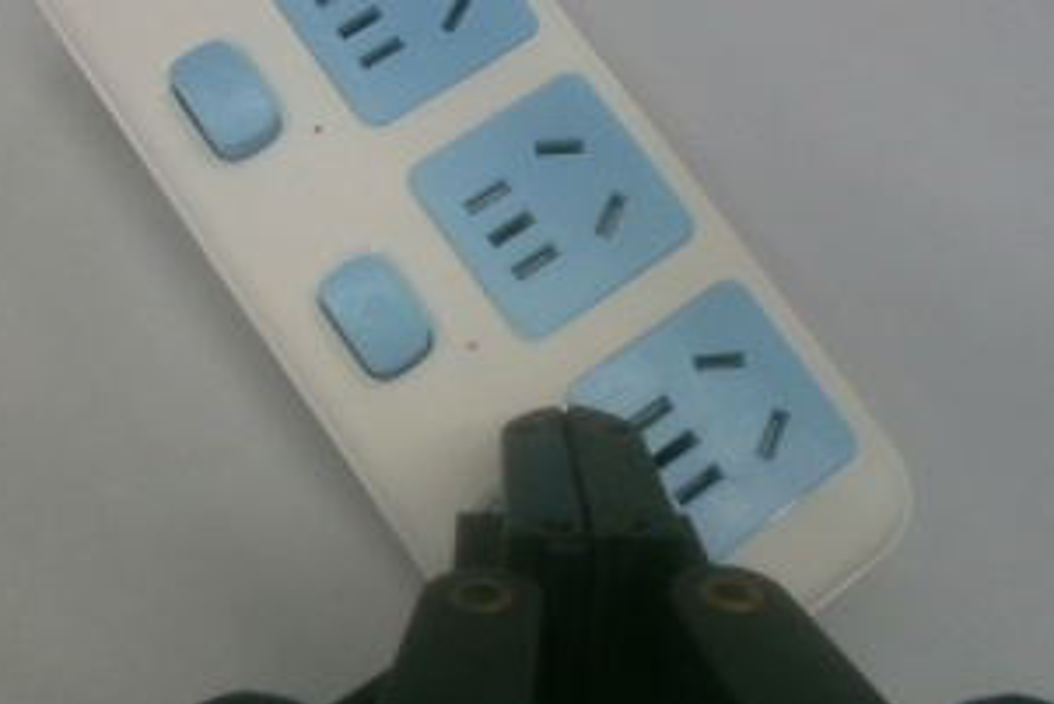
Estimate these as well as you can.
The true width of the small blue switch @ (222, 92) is 1.2 cm.
